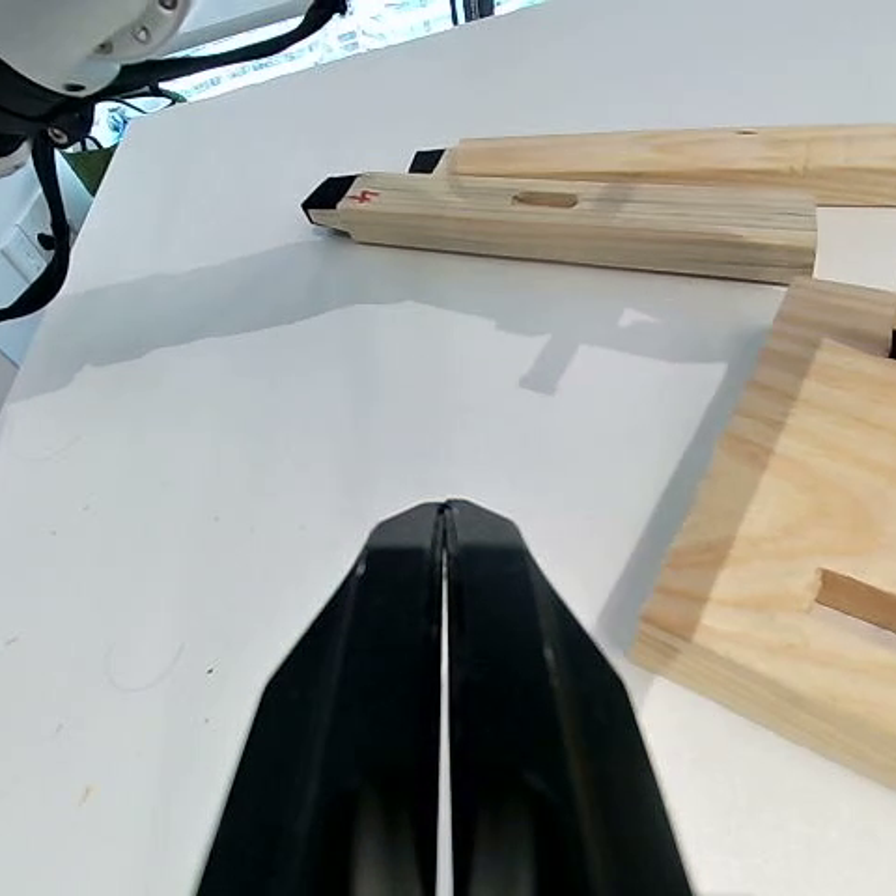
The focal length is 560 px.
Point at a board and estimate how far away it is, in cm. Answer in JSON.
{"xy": [712, 232], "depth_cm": 22.9}
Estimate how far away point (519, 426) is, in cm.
21.7
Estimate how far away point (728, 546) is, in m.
0.145
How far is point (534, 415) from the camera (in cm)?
21.9
